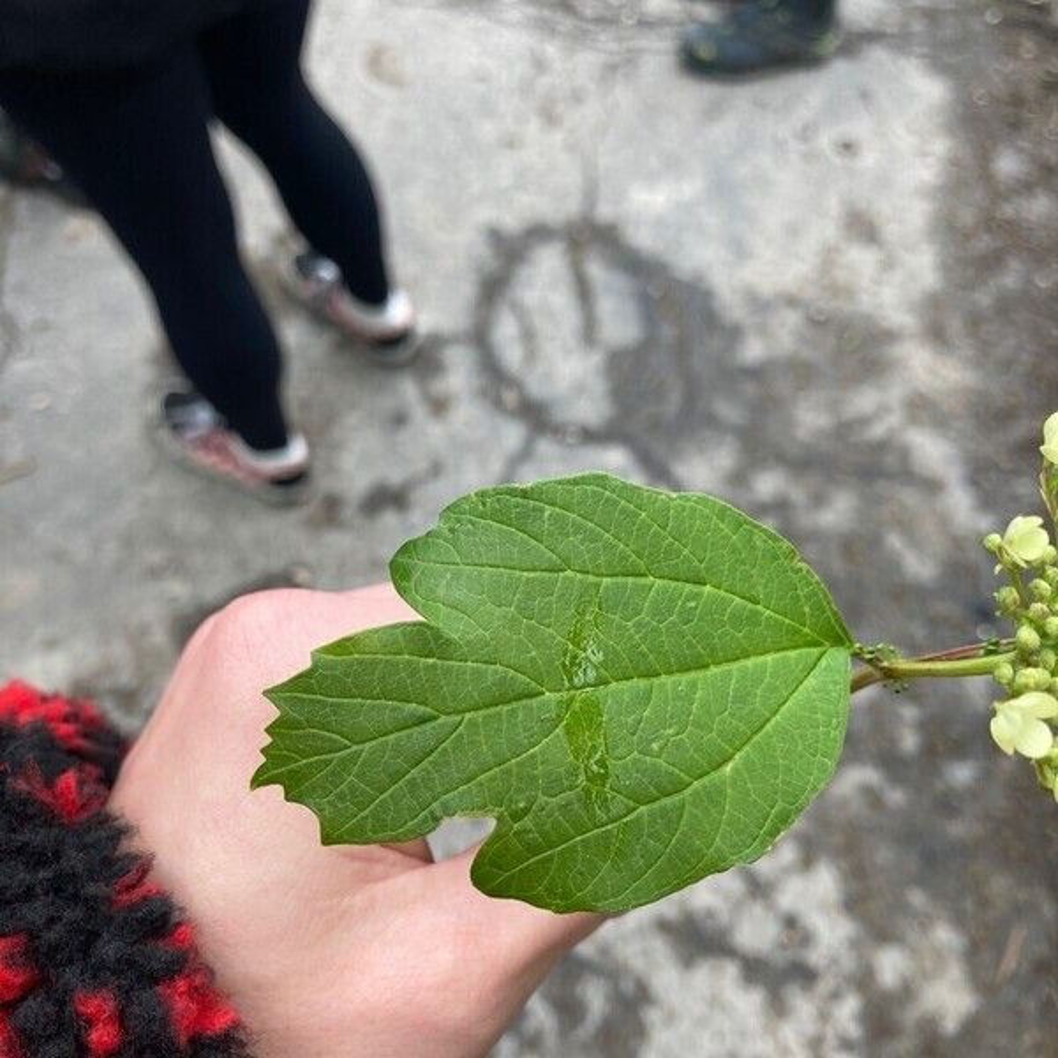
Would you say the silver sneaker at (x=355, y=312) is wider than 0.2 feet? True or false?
True.
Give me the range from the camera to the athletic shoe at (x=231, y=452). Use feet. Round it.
Roughly 8 feet.
